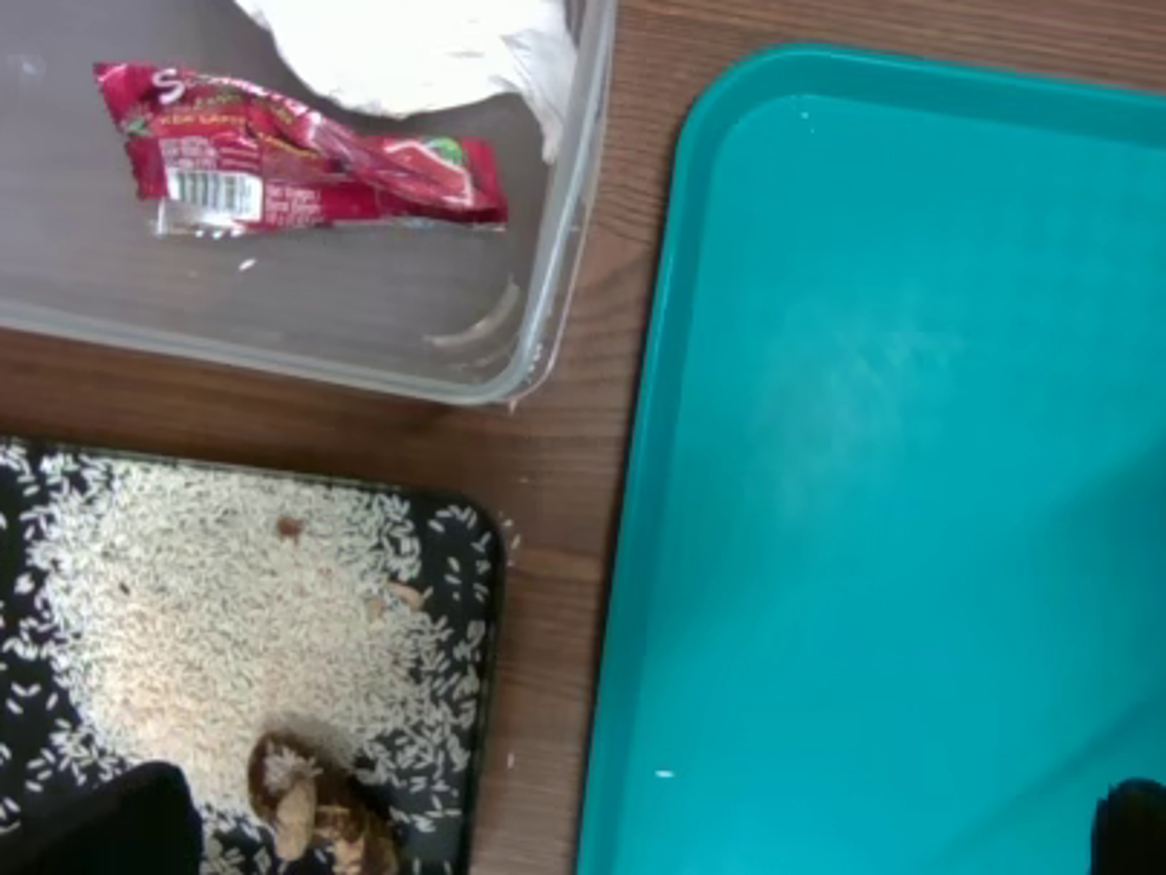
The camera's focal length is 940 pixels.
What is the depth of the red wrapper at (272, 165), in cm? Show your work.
True size ≈ 13.2 cm
Opposite edges: (125, 143), (502, 201)
Apparent size = sqrt((502 - 125)^2 + (201 - 143)^2) = 381 px
Distance = focal length * true size / apparent size = 940 * 13.2 / 381 = 32.6 cm
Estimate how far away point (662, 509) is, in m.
0.371
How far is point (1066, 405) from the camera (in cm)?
37.1
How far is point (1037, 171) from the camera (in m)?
0.364
